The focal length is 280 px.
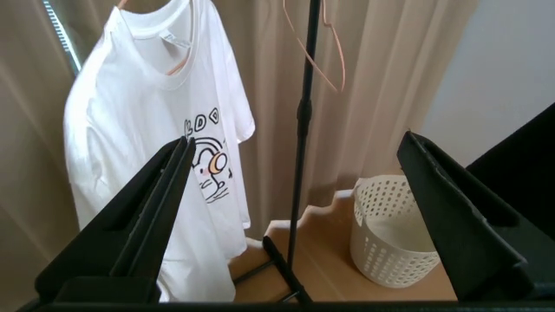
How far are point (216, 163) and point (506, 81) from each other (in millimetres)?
1205

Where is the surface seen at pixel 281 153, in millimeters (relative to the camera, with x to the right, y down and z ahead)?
(23, -9, 1100)

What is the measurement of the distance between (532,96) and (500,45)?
230 mm

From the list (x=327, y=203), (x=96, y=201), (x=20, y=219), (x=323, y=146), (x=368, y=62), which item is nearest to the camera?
(x=96, y=201)

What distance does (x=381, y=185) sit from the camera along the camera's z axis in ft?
4.082

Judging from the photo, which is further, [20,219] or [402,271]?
[402,271]

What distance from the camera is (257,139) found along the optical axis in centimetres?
89.7

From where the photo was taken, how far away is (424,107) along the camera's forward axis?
1402 mm

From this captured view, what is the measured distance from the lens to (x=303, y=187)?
127.1 cm

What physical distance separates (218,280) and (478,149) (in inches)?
50.71

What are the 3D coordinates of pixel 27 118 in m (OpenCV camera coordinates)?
(-0.493, -0.075, 0.557)

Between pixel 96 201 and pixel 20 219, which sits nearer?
pixel 96 201

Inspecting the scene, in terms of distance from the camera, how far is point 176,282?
49.7 centimetres

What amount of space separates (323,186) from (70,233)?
987mm

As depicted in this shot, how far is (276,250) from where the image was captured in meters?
1.258

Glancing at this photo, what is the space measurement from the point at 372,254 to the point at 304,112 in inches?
26.60

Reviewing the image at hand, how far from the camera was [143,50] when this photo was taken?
14.43 inches

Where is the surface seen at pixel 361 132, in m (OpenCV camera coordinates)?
(0.382, -0.107, 1.263)

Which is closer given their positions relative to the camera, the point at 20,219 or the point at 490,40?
the point at 20,219

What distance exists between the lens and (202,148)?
23.56 inches

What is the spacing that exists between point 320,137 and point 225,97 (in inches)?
23.35

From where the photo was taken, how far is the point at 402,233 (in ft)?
4.321

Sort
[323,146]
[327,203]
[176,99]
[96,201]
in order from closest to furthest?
[96,201] → [176,99] → [323,146] → [327,203]
